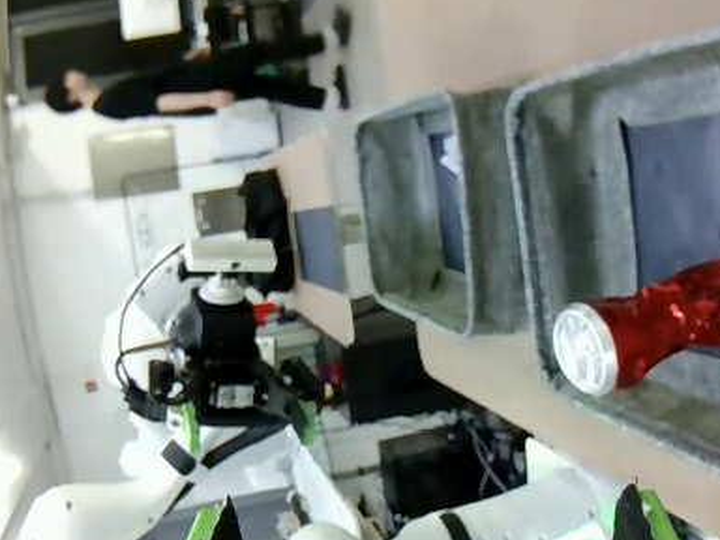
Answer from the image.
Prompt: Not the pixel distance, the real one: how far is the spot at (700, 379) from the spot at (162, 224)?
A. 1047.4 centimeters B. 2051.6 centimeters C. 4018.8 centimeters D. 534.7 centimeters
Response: D

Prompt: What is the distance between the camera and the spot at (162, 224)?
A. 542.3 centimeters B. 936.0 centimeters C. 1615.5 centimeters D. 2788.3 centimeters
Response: A

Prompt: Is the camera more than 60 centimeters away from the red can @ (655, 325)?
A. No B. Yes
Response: A

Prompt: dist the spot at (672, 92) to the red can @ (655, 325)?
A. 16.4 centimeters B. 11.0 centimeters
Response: A

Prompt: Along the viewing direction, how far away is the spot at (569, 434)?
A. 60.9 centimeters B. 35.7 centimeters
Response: A

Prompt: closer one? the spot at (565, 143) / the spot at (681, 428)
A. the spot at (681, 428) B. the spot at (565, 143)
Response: A

